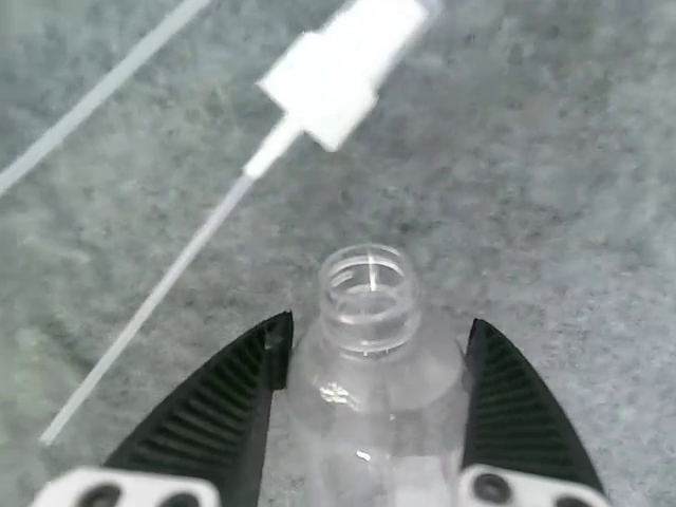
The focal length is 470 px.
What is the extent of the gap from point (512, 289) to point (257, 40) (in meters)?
0.104

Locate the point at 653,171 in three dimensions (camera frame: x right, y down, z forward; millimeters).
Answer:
(91, -25, 143)

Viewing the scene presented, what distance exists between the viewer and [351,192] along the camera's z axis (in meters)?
0.135

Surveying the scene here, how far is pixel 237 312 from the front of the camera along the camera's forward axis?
0.468 ft

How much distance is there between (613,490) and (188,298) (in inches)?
6.69

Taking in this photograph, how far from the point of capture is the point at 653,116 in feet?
0.452

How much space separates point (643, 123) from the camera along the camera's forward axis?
13.8 cm

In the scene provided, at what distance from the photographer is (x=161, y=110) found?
124 mm

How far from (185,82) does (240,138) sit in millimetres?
19

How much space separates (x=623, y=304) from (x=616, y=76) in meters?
0.071

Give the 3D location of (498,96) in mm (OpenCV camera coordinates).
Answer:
(41, -44, 132)

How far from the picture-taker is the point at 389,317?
0.133 m

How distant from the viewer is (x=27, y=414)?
0.146 meters

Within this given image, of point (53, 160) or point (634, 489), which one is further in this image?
point (634, 489)

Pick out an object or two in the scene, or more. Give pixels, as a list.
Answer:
- uncapped bottle (364,401)

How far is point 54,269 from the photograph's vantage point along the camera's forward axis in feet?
0.438
